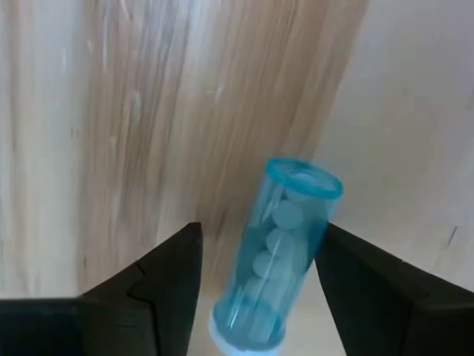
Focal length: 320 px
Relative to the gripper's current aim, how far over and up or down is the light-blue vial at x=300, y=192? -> Right: 9mm and up: 23mm.
